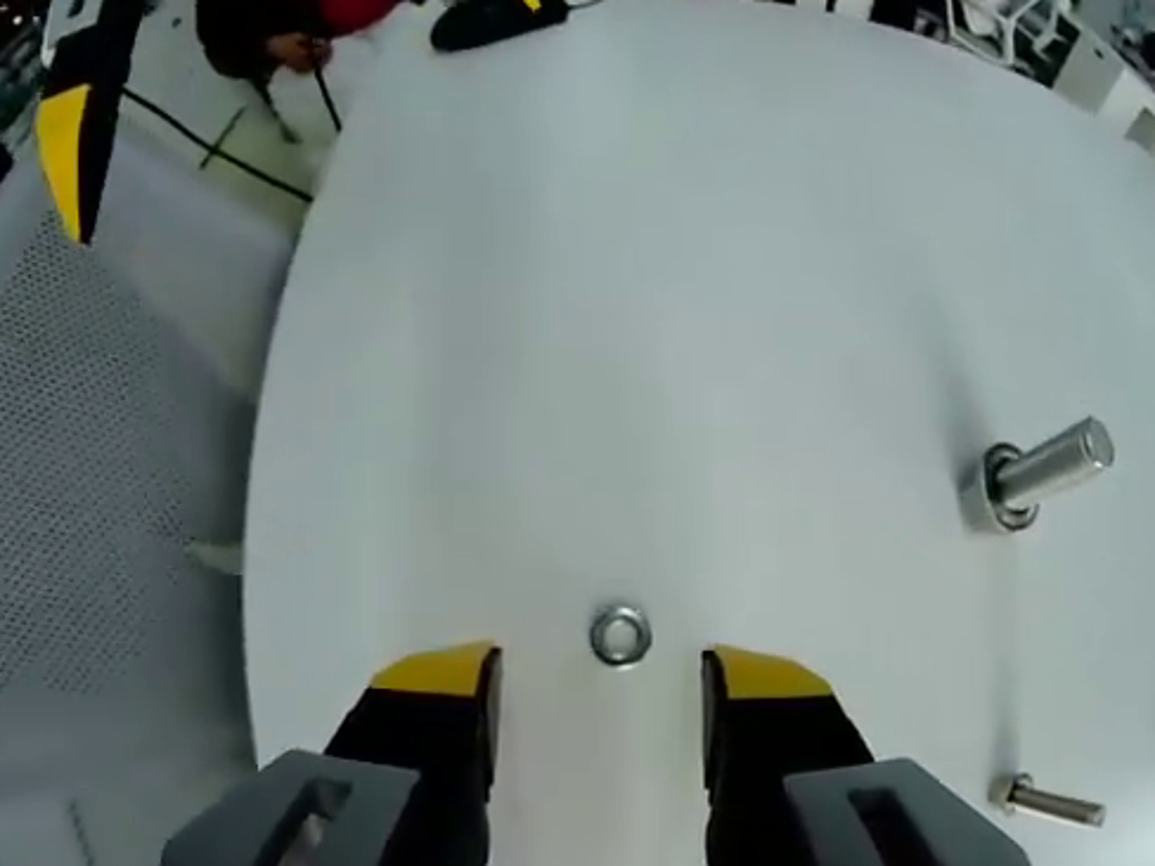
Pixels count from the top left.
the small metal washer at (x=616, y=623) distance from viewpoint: 14.3 centimeters
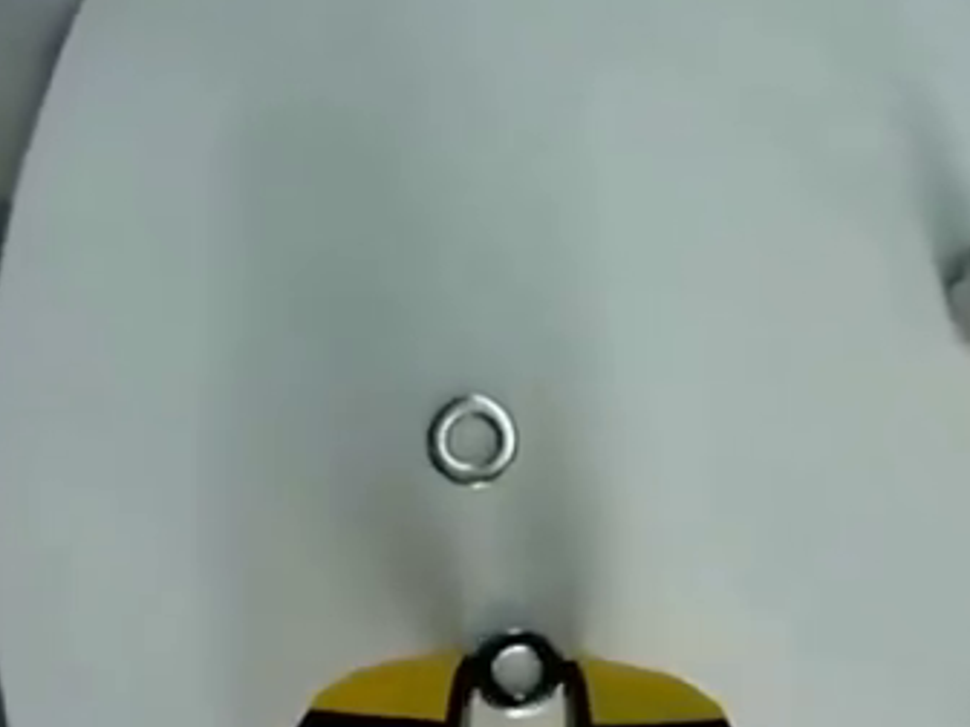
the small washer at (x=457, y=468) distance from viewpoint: 12.6 centimeters
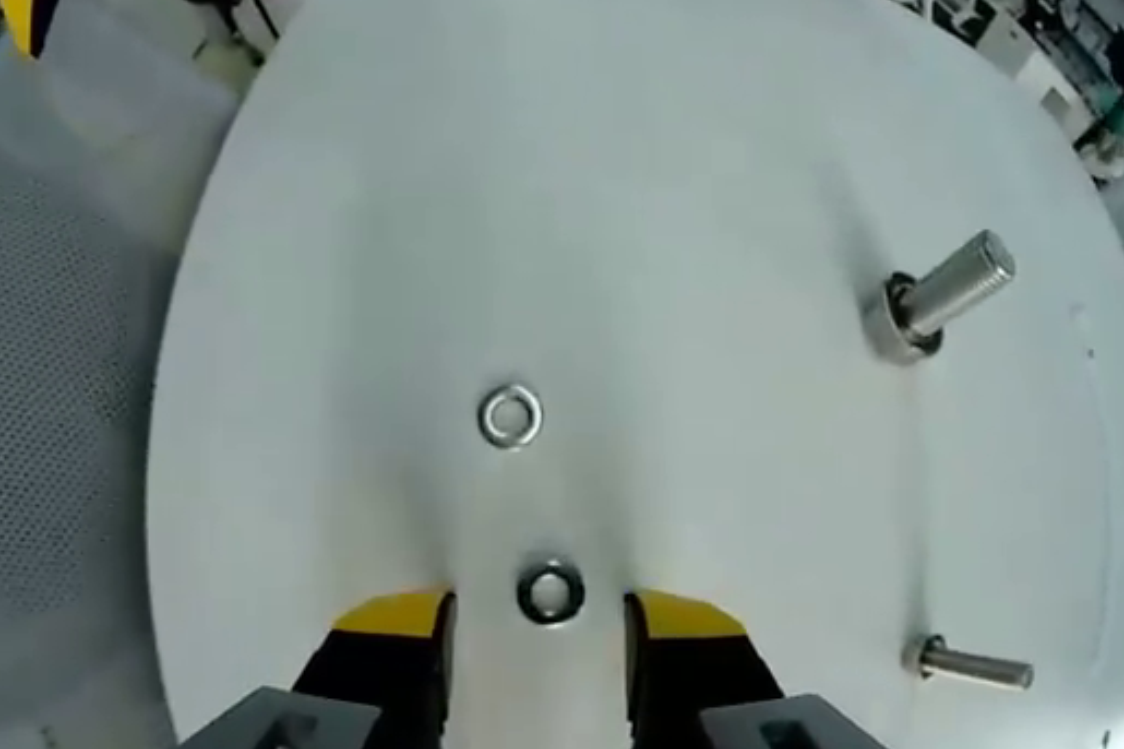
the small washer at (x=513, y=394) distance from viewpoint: 13.5 centimeters
